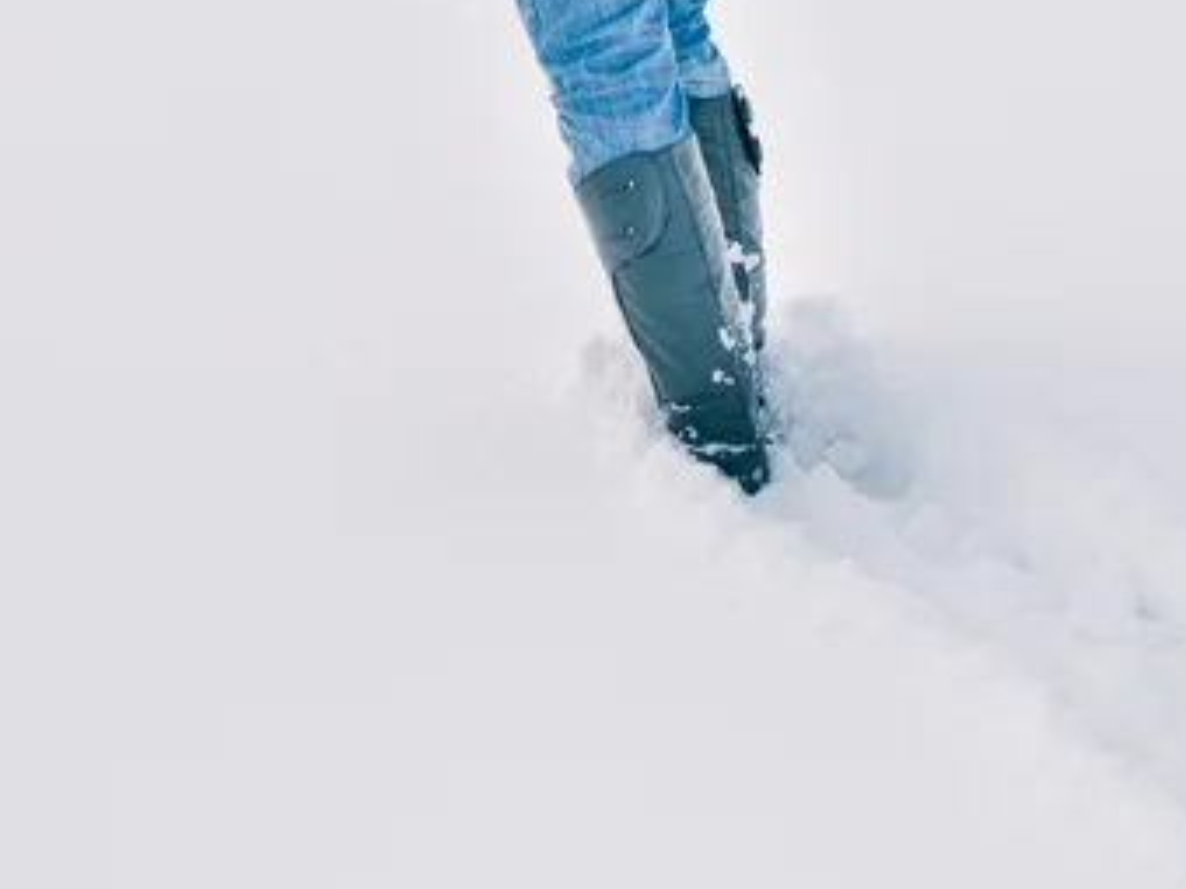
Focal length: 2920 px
(1) Depth check: which is nearer the camera, the spot at (960, 831) or the spot at (1093, 411)?
Solution: The spot at (960, 831) is nearer the lens.
(2) How far are the blue jeans at pixel (620, 8) and the rubber boot at pixel (680, 302) from each other?
Solution: The distance is about 1.0ft.
(3) Where along the depth axis is the blue jeans, counting from the camera?
Solution: About 9.2ft from the camera.
(4) For this image, determine the depth of the rubber boot at pixel (680, 302).
Solution: Approximately 9.6ft.
(5) how far away is the spot at (890, 449) from the camera in this shot
Solution: 10.2ft or so.
(6) Range to the spot at (106, 607)?
Solution: I'd estimate 9.5ft.
